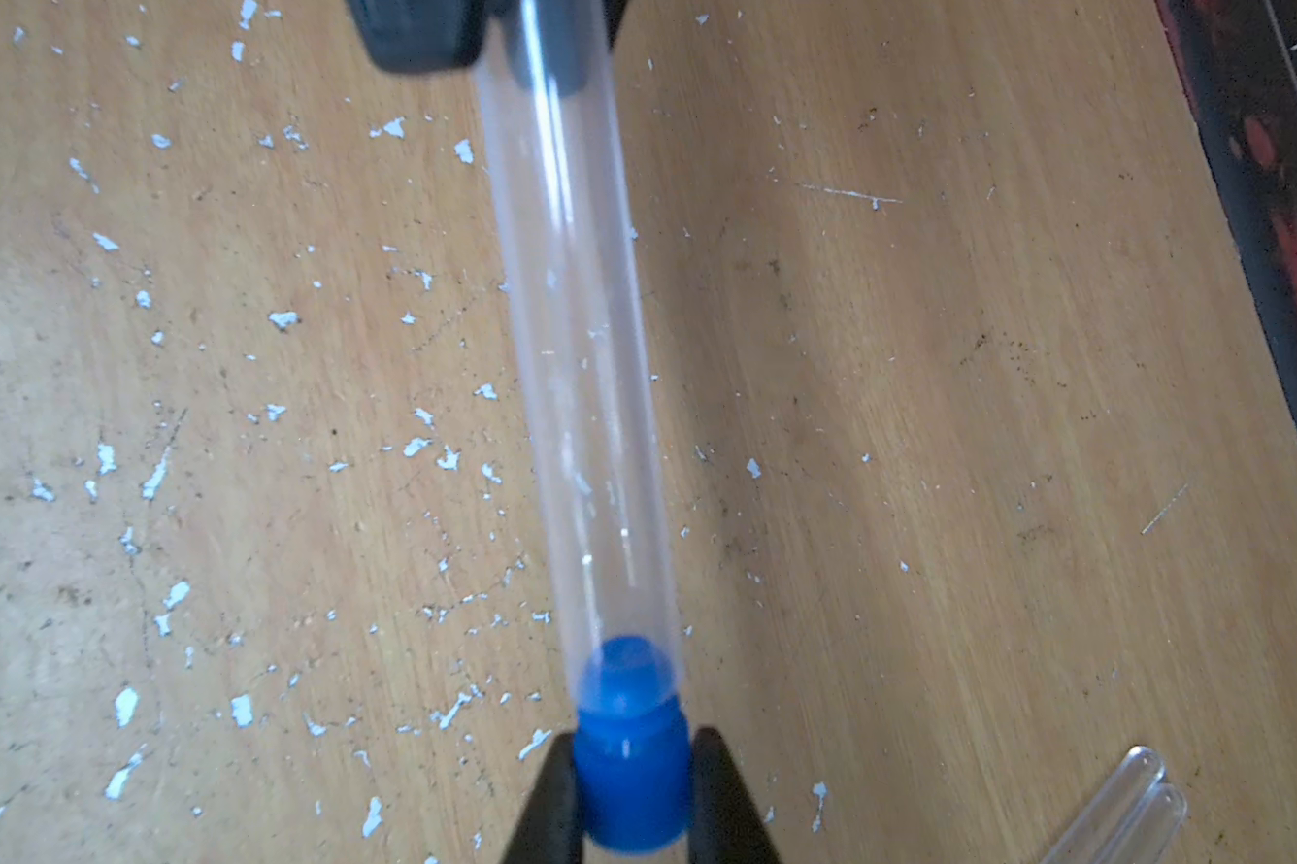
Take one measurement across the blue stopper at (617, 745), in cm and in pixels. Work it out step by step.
Real size ≈ 1.5 cm
Opposite edges: (573, 746), (690, 744)
Apparent size = √((690 - 573)² + (746 - 744)²) = 117 px
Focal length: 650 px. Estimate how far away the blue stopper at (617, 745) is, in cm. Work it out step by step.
Depth = focal length · real size / apparent size = 650 · 1.5 / 117 = 8.3 cm
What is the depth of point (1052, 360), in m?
0.339
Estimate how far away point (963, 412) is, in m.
0.311
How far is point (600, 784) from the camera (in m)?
0.083
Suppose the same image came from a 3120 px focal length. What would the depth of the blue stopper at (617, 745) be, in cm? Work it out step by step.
Depth = focal length · real size / apparent size = 3120 · 1.5 / 117 = 40.0 cm
